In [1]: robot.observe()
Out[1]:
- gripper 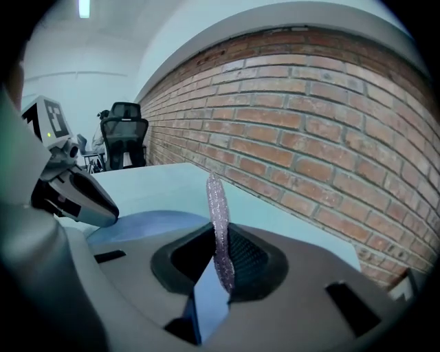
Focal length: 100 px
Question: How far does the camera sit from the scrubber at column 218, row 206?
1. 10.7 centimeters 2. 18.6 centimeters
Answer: 1

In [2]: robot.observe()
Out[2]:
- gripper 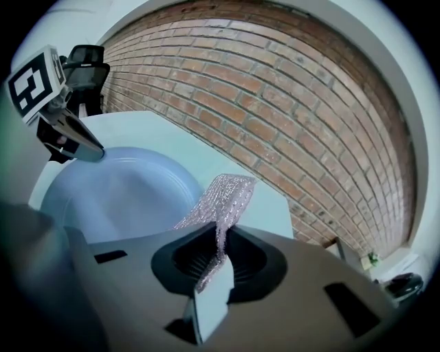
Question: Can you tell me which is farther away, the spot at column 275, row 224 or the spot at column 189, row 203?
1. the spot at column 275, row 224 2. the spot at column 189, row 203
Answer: 1

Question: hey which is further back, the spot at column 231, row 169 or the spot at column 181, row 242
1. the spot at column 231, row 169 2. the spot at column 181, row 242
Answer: 1

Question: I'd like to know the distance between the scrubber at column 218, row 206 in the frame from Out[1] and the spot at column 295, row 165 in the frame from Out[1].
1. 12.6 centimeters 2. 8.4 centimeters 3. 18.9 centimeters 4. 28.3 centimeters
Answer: 4

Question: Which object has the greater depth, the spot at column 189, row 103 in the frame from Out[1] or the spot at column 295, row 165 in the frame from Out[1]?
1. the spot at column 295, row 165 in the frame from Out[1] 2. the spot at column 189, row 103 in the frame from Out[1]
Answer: 2

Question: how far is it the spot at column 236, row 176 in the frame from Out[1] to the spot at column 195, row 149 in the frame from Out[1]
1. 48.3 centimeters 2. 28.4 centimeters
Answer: 2

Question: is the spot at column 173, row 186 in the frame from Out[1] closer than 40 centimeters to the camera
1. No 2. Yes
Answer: 2

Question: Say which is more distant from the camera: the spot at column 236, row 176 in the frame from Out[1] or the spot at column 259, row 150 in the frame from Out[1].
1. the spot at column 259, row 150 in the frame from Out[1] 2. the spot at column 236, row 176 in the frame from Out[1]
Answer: 2

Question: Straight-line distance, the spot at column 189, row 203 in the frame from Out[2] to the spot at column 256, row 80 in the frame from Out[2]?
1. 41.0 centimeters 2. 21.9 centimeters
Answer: 1

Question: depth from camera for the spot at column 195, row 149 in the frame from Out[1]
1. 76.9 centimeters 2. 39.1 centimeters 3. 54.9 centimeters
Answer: 3

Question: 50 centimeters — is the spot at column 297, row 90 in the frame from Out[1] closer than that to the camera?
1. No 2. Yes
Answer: 2

